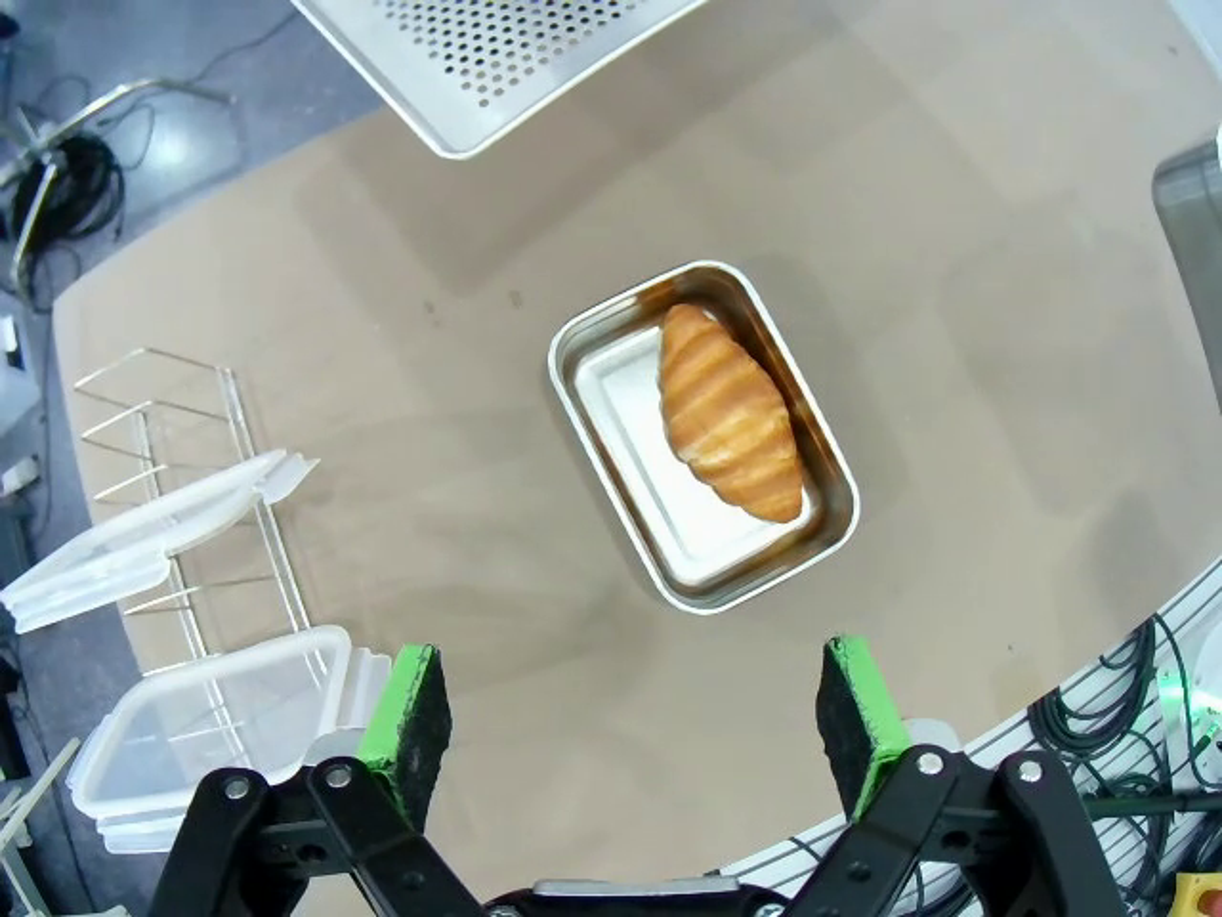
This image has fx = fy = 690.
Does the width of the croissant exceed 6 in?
no
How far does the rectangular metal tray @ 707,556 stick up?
~1.9 in
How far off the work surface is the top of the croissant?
~1.9 in
